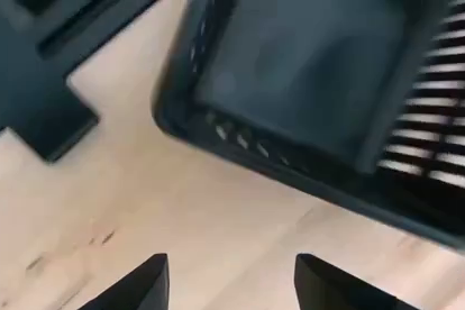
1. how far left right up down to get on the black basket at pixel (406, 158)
Right: 7.3 cm / up: 2.1 cm
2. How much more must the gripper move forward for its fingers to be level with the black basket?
5.2 cm
